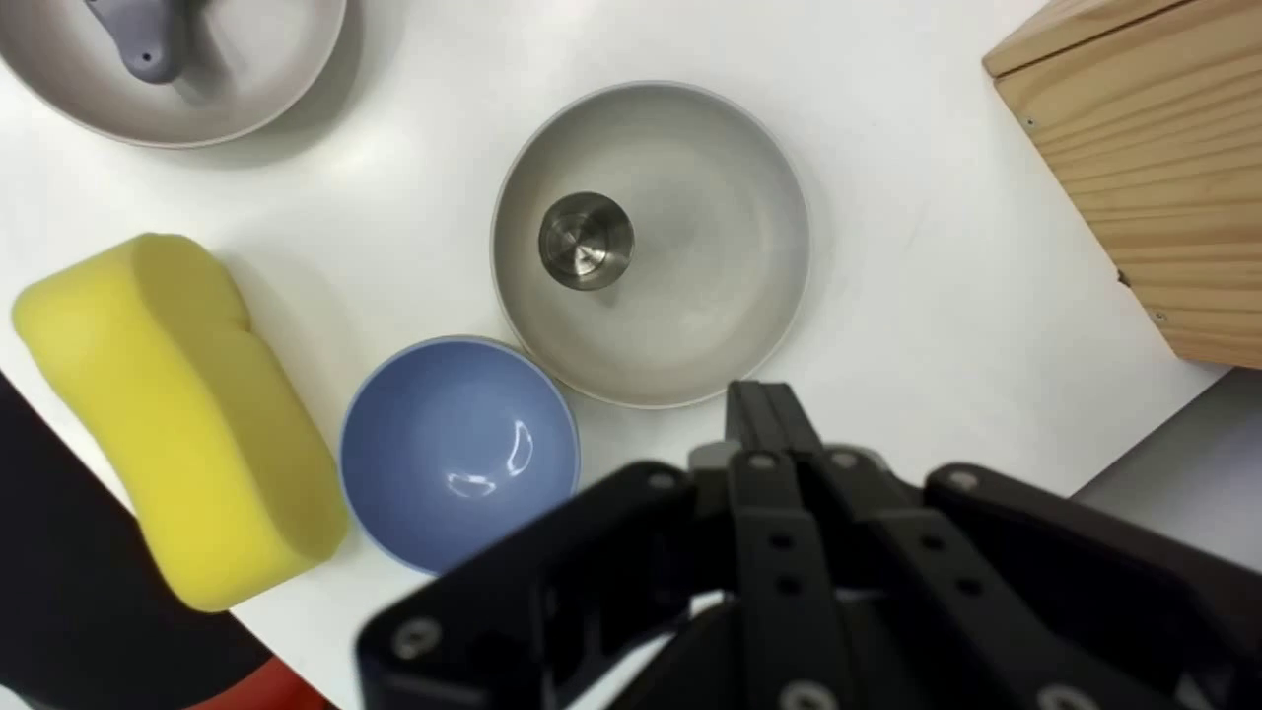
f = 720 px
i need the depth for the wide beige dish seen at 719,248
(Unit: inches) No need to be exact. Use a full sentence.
Measured from the camera, the wide beige dish seen at 719,248 is 21in away.
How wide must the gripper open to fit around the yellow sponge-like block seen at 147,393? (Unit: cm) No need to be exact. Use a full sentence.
In reality, the yellow sponge-like block seen at 147,393 is 12cm wide.
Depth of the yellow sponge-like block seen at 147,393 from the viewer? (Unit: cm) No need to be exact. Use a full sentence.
The depth of the yellow sponge-like block seen at 147,393 is 40cm.
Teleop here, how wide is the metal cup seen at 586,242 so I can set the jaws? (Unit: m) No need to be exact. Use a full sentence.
Edge to edge, the metal cup seen at 586,242 spans 0.06m.
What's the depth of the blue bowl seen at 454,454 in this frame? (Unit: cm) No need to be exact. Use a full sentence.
The blue bowl seen at 454,454 appears at a camera distance of 51cm.
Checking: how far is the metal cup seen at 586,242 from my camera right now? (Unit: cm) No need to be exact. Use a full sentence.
Relative to the camera, the metal cup seen at 586,242 sits at a depth of 45cm.
